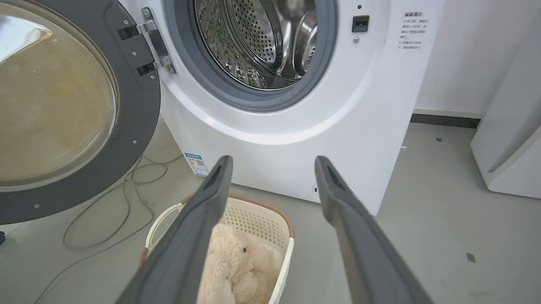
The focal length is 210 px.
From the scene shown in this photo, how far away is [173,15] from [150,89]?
0.528 ft

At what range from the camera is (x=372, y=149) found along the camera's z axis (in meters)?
0.414

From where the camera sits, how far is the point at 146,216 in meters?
0.703

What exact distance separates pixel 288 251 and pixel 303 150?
0.712 feet

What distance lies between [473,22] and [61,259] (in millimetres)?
1451

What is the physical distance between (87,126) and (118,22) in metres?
0.209

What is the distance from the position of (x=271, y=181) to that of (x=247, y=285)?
0.291 meters

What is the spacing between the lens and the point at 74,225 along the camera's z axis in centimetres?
71.9

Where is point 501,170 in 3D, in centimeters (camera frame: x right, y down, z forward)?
(61.0, 5.5, 51.3)

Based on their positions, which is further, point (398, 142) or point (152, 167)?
point (152, 167)

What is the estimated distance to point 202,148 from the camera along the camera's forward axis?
63.3 cm

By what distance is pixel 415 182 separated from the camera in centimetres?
64.0

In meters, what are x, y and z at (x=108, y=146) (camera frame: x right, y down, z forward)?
(-0.333, -0.007, 0.427)

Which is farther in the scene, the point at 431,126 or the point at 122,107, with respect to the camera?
the point at 431,126

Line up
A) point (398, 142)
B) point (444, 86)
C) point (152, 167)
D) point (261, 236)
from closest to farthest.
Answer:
point (398, 142)
point (261, 236)
point (444, 86)
point (152, 167)

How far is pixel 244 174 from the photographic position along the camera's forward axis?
642mm

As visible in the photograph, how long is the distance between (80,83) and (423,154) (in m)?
0.967

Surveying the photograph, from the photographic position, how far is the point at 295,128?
470 mm

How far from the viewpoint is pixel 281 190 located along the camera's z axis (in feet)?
2.040

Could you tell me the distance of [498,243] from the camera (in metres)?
0.469

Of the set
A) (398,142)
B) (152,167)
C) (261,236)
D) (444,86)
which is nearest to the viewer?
(398,142)

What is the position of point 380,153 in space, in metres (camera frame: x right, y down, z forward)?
(0.223, 0.008, 0.413)

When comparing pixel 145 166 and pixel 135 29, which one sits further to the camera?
pixel 145 166
